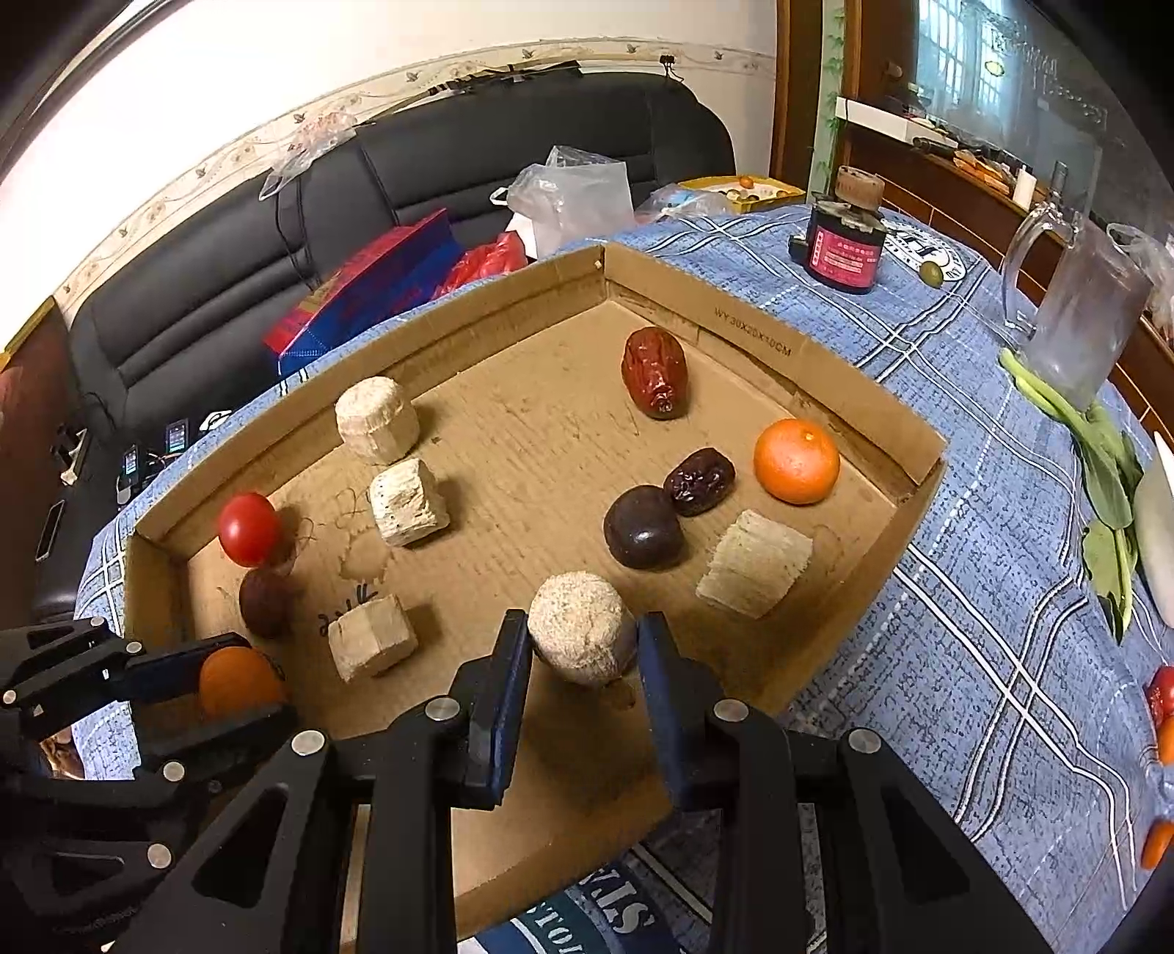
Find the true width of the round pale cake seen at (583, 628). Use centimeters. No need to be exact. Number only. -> 3
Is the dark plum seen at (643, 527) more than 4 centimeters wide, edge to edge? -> nope
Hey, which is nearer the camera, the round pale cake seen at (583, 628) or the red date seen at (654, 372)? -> round pale cake
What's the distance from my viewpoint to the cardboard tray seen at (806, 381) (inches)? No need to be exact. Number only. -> 7
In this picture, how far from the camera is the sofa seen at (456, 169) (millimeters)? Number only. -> 725
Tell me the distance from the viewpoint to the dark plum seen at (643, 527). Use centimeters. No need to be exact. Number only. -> 14
